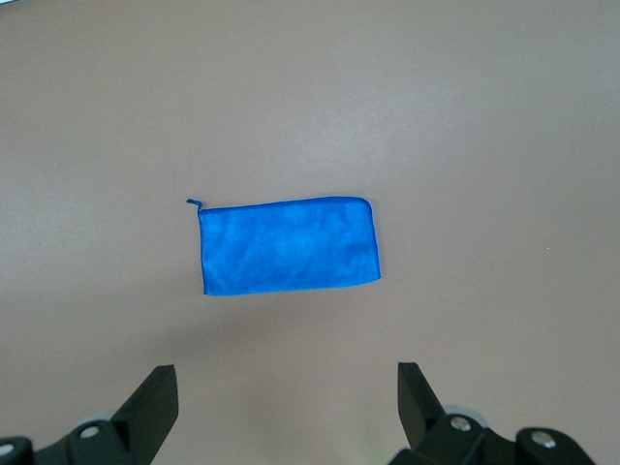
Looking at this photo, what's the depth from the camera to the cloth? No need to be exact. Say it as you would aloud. Sixty-three centimetres
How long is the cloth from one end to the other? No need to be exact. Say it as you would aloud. Twenty-nine centimetres
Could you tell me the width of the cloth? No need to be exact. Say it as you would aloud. Fifteen centimetres
